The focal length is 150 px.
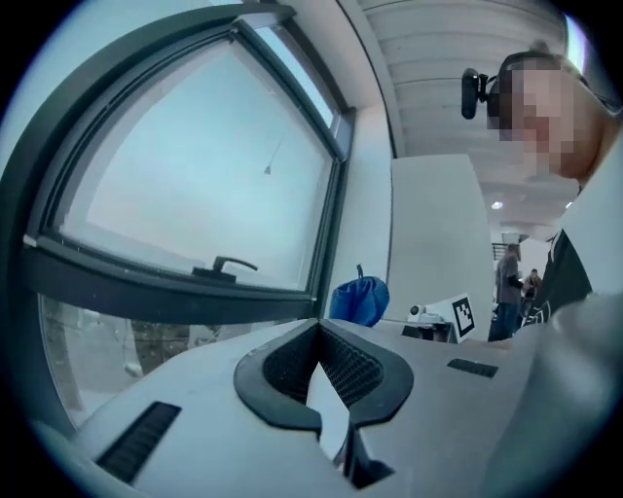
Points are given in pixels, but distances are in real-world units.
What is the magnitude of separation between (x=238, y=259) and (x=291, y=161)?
44.0 cm

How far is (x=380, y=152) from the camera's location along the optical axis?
2.529 ft

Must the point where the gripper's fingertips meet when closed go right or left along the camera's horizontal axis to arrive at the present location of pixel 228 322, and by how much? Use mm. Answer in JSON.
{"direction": "left", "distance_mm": 237}

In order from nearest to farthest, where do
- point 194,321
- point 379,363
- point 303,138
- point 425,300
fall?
point 379,363
point 194,321
point 425,300
point 303,138

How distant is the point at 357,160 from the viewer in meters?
0.845

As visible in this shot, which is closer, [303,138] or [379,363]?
[379,363]

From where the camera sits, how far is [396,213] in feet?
2.089

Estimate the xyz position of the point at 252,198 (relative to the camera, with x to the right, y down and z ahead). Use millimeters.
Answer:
(-197, -159, 435)

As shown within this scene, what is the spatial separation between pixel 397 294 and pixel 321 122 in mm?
865

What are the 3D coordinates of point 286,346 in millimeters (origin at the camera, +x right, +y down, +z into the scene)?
(-15, 54, 71)

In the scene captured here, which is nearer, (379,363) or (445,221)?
(379,363)

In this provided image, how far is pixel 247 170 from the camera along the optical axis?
0.407 meters

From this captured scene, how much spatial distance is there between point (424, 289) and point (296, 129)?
0.865 metres

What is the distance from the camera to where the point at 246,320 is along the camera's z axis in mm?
383

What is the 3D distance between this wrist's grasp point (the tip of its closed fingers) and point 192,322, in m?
0.342

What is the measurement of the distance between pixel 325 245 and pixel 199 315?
22.37 inches

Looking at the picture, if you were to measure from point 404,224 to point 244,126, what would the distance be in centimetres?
73.0

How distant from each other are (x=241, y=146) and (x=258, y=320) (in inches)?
21.52

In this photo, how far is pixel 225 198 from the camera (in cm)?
36.3

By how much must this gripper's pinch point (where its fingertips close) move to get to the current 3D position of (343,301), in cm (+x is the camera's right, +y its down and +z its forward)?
(2.6, 0.8, 5.6)

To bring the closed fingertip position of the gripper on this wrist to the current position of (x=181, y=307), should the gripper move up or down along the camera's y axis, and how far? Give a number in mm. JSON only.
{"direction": "down", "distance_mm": 74}

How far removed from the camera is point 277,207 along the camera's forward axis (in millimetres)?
527

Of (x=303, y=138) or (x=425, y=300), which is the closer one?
(x=425, y=300)

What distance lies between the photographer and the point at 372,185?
737 millimetres

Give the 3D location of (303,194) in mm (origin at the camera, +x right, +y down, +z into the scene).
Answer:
(-51, -247, 639)

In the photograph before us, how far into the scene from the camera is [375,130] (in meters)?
0.844

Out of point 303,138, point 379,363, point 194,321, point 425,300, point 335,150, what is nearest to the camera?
point 379,363
